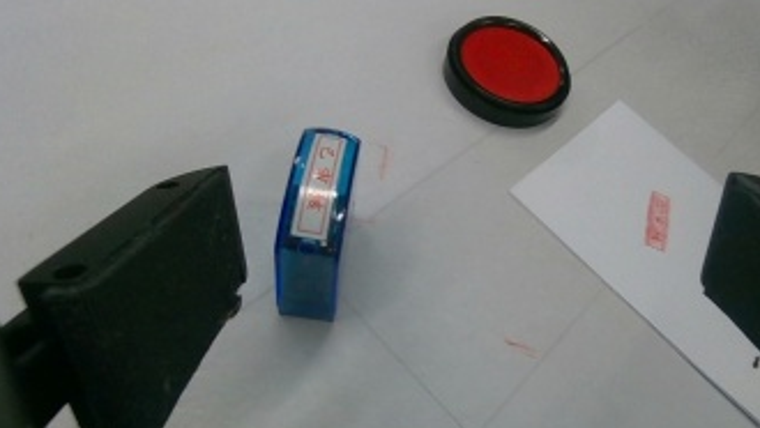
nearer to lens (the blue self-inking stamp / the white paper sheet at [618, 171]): The blue self-inking stamp
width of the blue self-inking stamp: 0.7 inches
